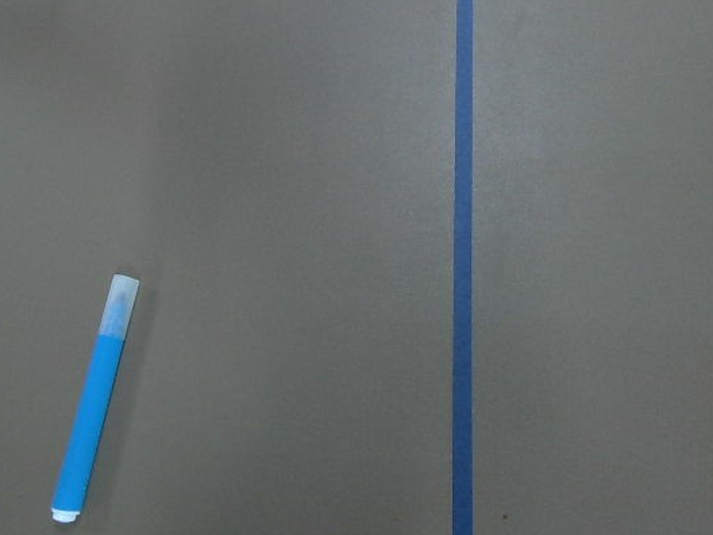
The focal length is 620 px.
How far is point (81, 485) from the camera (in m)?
0.330
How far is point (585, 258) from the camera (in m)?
0.345
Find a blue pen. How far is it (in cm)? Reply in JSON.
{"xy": [68, 501], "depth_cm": 32.5}
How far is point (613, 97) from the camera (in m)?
0.371
